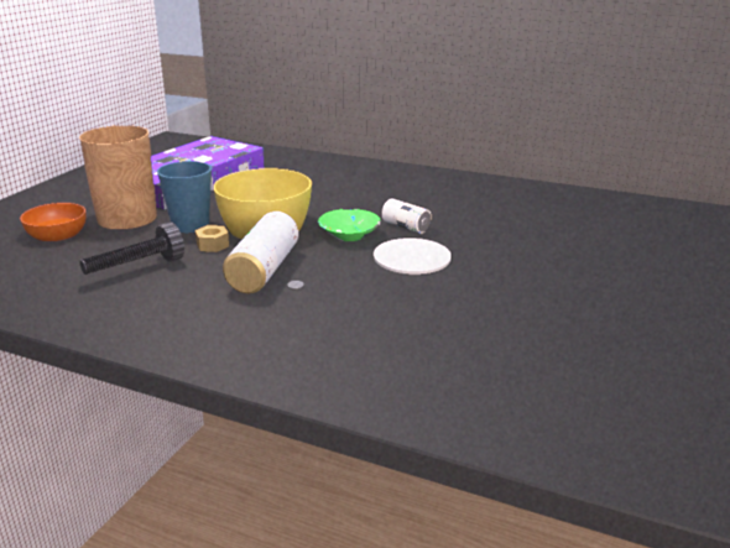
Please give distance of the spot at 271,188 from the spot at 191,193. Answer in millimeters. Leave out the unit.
134
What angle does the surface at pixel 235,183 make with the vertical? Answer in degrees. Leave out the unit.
7
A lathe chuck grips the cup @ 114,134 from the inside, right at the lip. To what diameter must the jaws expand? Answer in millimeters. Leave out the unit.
90
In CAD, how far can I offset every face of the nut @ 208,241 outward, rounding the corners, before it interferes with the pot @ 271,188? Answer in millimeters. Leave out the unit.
9
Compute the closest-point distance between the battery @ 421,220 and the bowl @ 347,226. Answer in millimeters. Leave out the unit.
17
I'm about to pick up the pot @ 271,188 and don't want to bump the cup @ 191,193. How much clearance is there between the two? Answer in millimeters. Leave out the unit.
6
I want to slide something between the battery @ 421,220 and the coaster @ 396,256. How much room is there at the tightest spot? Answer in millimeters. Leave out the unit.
20
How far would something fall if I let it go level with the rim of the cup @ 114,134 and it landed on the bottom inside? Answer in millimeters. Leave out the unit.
116
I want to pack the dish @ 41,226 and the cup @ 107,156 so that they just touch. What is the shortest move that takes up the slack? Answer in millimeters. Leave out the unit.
14
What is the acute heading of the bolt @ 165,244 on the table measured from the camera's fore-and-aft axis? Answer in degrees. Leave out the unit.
49
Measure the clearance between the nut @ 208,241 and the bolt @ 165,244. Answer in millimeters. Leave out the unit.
32
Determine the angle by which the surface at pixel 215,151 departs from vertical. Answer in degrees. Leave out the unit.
90
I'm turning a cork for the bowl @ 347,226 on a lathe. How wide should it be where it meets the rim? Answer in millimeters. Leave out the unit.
78
